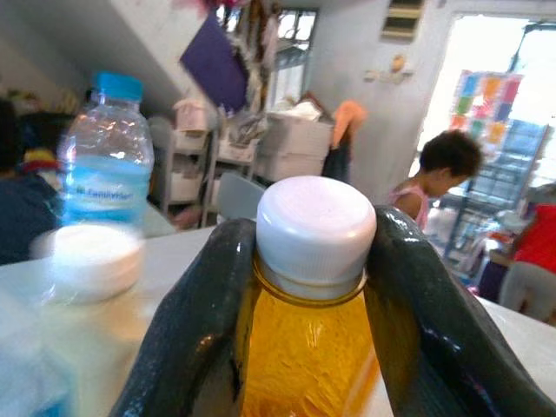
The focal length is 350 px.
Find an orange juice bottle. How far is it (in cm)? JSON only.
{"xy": [314, 364], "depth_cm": 9.7}
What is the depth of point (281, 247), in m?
0.077
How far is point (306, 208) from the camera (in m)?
0.082
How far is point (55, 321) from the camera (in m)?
0.160
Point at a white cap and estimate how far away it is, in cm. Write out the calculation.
Location: (315, 221)
Opposite edges: (257, 220), (367, 254)
Apparent size = √((367 − 257)² + (254 − 220)²) = 115 px
True size ≈ 2.6 cm
Depth = focal length × true size / apparent size = 350 × 2.6 / 115 = 7.9 cm
